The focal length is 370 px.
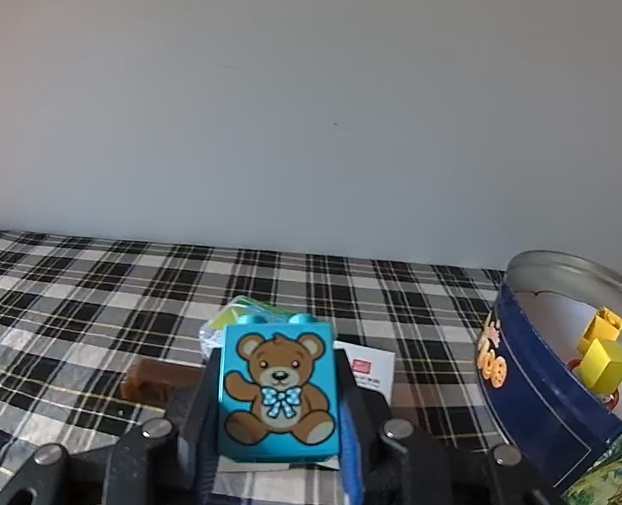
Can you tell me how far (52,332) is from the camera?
221 mm

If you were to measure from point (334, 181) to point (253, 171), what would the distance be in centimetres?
8.2

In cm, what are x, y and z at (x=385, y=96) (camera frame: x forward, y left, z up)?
(32.9, -7.5, 15.1)

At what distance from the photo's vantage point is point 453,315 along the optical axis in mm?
312

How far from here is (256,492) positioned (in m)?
0.148

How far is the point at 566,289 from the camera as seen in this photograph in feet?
1.064

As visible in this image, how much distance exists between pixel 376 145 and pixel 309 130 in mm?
67

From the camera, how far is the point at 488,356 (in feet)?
0.749

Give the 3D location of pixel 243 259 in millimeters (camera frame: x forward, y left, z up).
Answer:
(359, 67, -7)

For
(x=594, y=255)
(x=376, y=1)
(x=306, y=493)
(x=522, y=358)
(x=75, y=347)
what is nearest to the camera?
(x=306, y=493)

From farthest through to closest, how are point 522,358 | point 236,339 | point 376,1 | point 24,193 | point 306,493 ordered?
point 24,193 > point 376,1 > point 522,358 > point 306,493 > point 236,339

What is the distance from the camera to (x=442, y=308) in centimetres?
32.3

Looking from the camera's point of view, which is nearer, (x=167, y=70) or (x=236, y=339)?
(x=236, y=339)

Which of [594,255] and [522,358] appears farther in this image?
[594,255]

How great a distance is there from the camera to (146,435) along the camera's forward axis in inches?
2.70

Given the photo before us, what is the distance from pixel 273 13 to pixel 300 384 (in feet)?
1.075

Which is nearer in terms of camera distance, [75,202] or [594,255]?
[75,202]

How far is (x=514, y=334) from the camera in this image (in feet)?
0.651

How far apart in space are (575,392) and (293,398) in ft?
0.506

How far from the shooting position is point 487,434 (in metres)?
0.193

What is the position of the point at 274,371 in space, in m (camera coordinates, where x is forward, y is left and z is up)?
(0.095, 0.010, -0.032)

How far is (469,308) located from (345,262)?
0.444 feet

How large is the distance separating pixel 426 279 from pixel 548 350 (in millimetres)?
205
